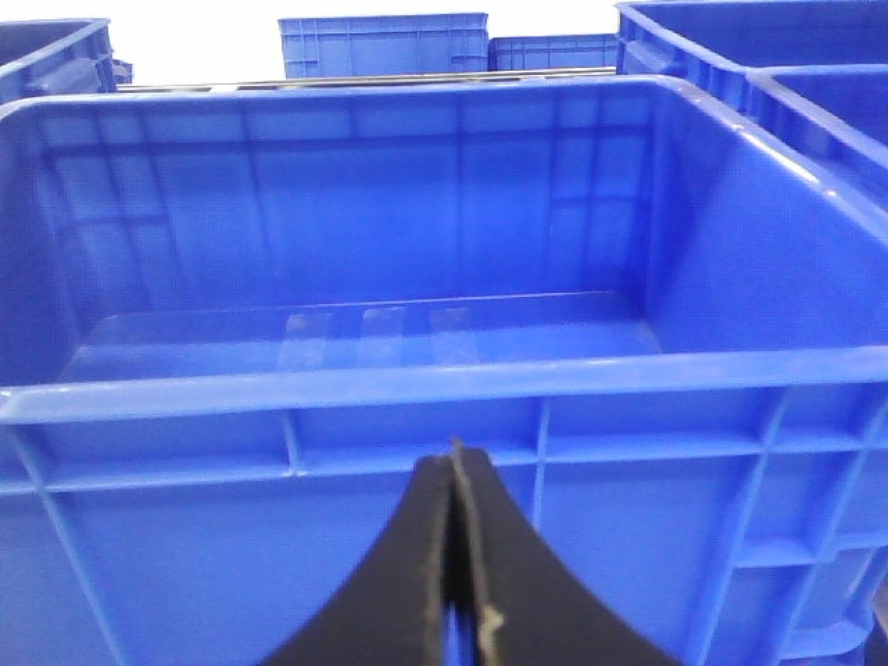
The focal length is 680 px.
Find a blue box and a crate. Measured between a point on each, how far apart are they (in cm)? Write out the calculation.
Blue box: at (47, 56), depth ~ 54.2 cm
Crate: at (433, 42), depth ~ 122.1 cm
Difference across the image ~ 40.7 cm
Depth difference = 122.1 - 54.2 = 67.9 cm
Total distance = sqrt(difference across the image**2 + depth difference**2) = sqrt(40.7**2 + 67.9**2) = 79.2 cm
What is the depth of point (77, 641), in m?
0.215
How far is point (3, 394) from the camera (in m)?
0.165
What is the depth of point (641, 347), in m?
0.455
